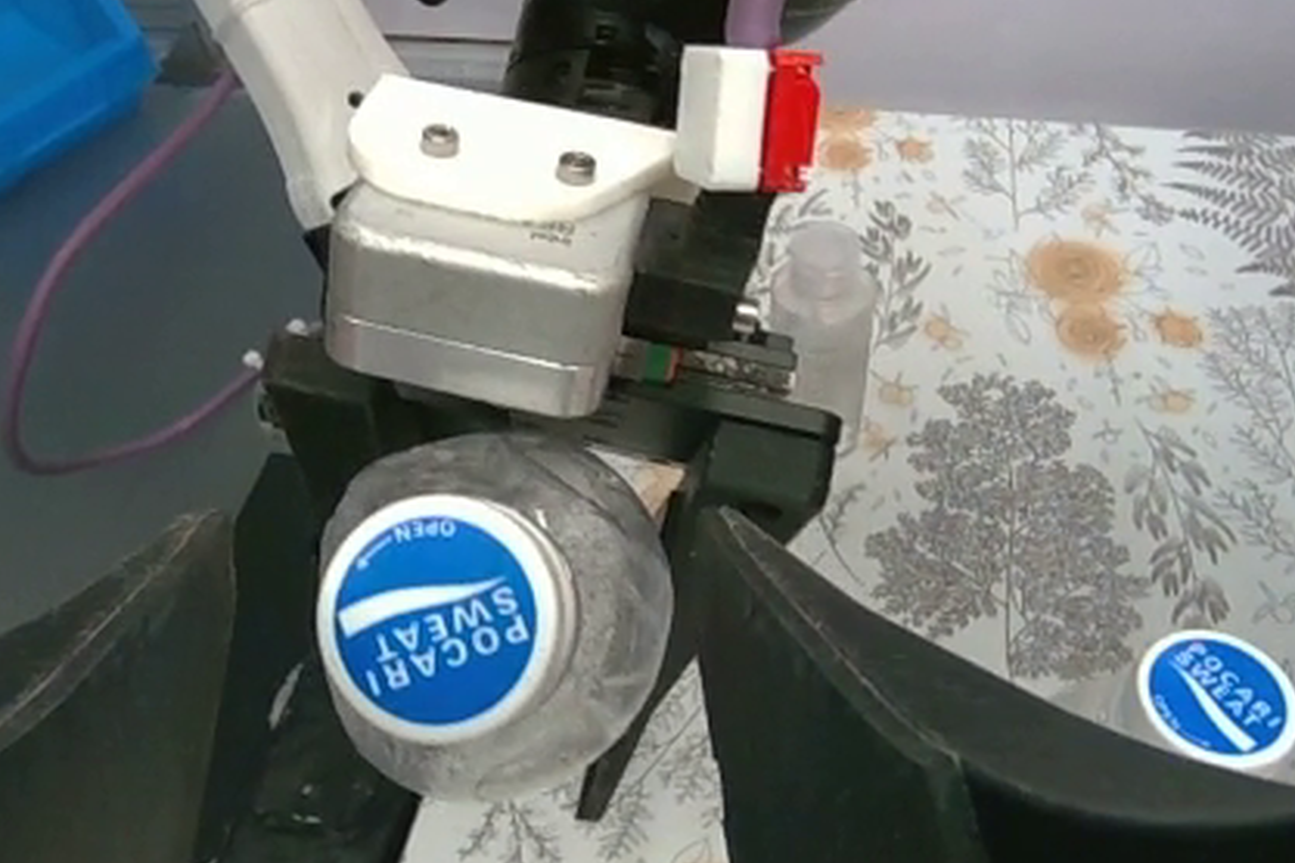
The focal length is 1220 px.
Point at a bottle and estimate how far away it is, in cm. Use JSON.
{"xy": [495, 582], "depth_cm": 14.0}
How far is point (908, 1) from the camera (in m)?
0.697
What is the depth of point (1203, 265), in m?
0.585
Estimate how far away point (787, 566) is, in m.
0.119
